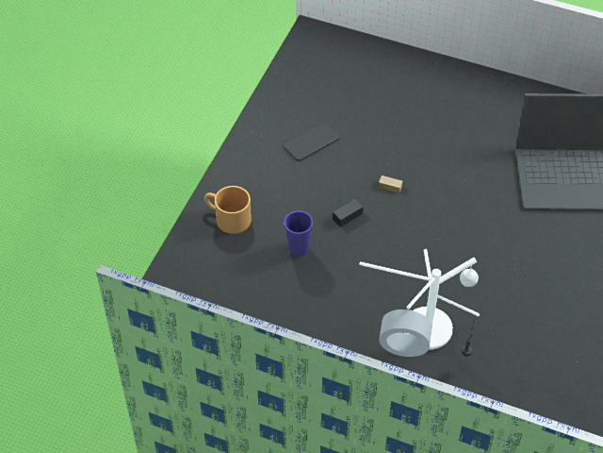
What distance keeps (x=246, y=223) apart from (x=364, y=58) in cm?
68.4

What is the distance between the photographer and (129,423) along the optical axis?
352.6cm

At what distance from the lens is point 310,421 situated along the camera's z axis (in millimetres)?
2787

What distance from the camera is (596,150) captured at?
3146 millimetres

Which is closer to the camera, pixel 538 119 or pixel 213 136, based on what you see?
pixel 538 119

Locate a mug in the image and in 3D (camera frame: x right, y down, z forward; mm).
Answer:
(231, 209), at (-178, -44, 3033)

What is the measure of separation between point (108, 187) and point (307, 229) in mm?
1402

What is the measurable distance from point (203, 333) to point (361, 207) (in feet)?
1.887

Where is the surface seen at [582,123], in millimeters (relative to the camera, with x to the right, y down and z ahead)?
(726, -266, 3080)

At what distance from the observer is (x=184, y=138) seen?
4.222m

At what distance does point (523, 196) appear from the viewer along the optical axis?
304.9 cm

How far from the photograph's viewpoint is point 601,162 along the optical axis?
10.231 feet

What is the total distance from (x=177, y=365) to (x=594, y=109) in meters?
1.236

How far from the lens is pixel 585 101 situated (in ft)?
9.934

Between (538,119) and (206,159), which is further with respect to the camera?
(206,159)

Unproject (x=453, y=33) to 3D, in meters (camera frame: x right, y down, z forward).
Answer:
(0.422, -0.534, 3.311)

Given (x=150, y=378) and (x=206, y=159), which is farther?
(x=206, y=159)

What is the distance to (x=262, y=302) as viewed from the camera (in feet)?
9.391
